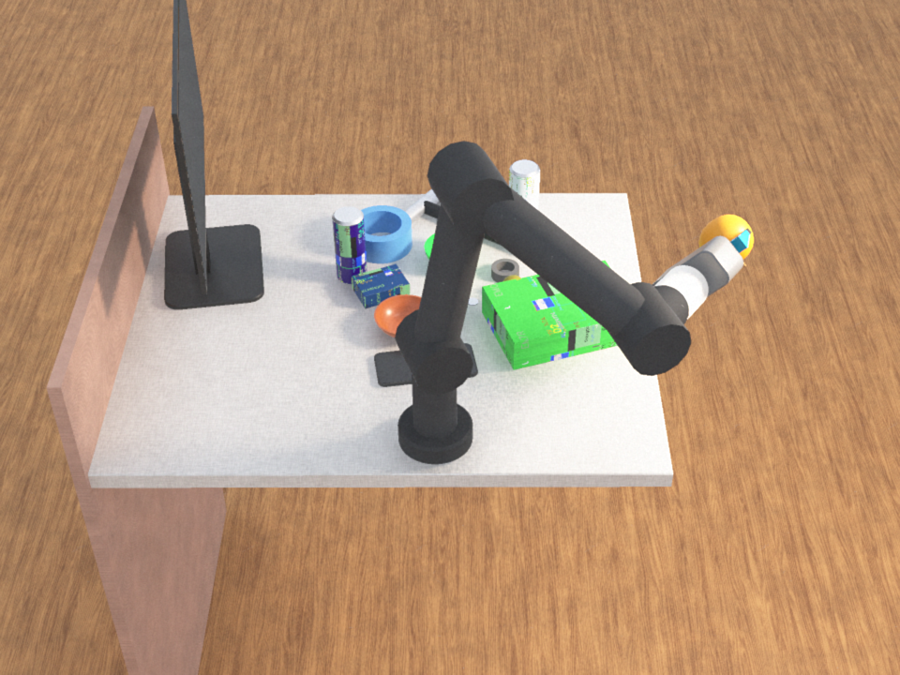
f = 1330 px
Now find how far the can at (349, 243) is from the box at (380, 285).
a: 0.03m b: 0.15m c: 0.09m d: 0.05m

c

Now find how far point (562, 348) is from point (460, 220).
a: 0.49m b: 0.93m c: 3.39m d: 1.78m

a

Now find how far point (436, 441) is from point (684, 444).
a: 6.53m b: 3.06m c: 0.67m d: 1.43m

d

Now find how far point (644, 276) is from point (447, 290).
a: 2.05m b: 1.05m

a

